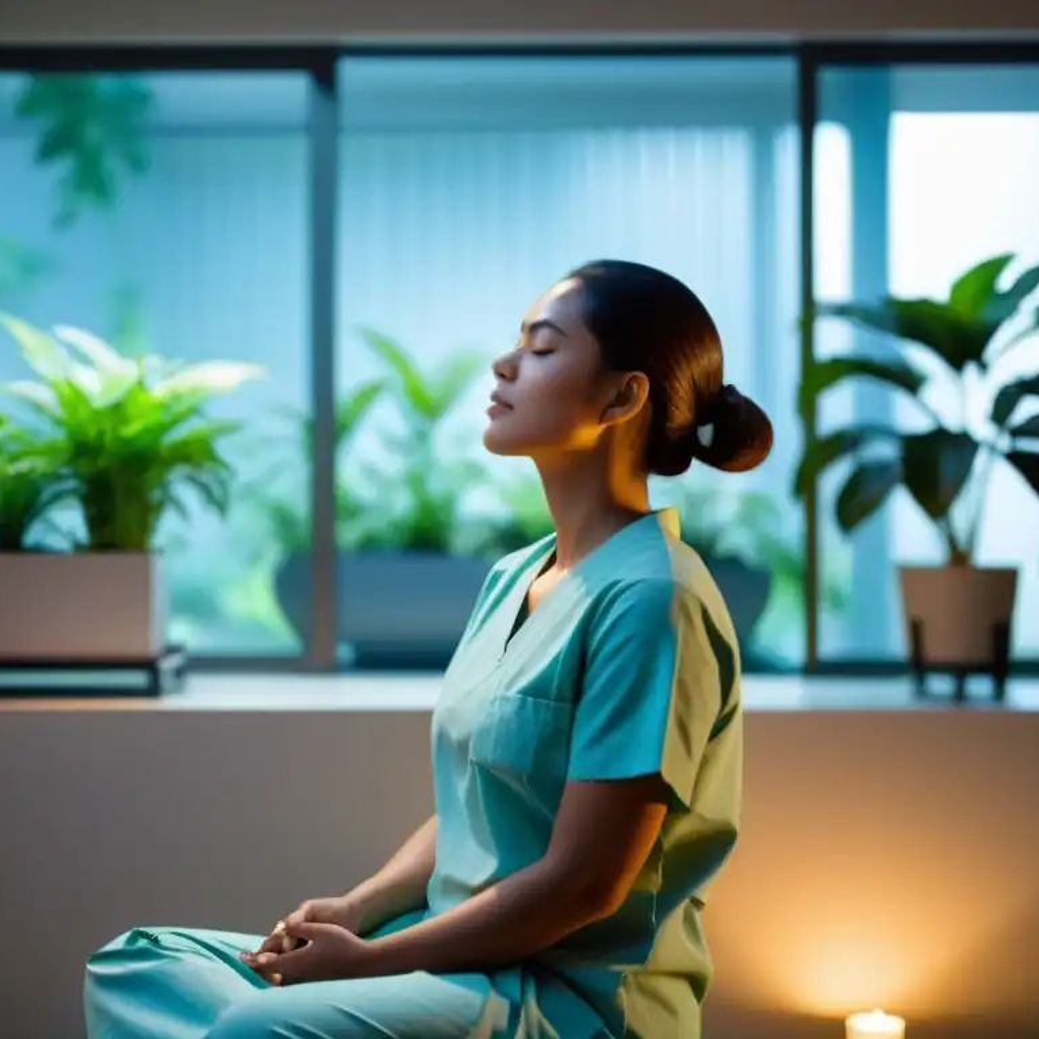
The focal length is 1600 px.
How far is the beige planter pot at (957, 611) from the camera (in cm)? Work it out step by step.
Edge pixels: (900, 592), (1016, 592)
Physical size ≈ 20.6 cm
Size in pixels = 1016 − 900 = 116 px
Depth = focal length × physical size / size in pixels = 1600 × 20.6 / 116 = 284.1 cm
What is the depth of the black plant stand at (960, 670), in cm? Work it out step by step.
Edge pixels: (910, 661), (1010, 661)
Physical size ≈ 17.6 cm
Size in pixels = 1010 − 910 = 100 px
Depth = focal length × physical size / size in pixels = 1600 × 17.6 / 100 = 281.6 cm
